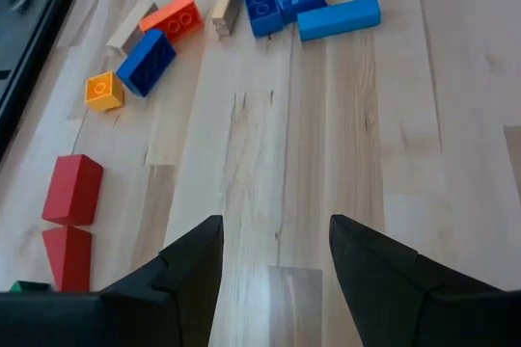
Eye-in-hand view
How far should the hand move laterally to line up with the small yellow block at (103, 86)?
16.4 centimeters to the left.
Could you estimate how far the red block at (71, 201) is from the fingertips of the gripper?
22.9 centimeters.
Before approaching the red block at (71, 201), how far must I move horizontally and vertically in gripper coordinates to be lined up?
16.3 centimeters to the left, 5.8 centimeters down.
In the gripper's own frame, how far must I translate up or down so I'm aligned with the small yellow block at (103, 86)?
3.3 centimeters up.
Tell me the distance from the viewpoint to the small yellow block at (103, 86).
33.1 centimeters.
